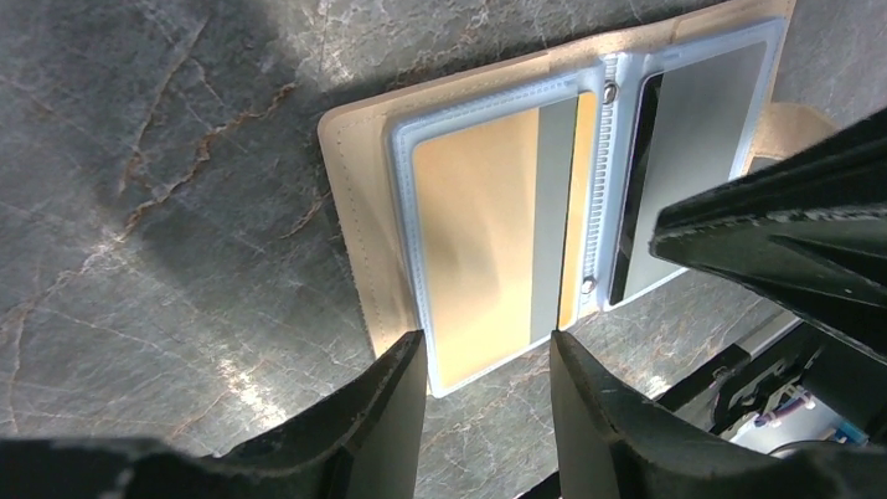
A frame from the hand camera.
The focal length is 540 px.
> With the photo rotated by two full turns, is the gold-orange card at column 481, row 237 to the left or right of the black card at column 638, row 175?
Left
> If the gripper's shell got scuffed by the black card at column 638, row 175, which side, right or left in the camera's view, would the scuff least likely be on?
Left
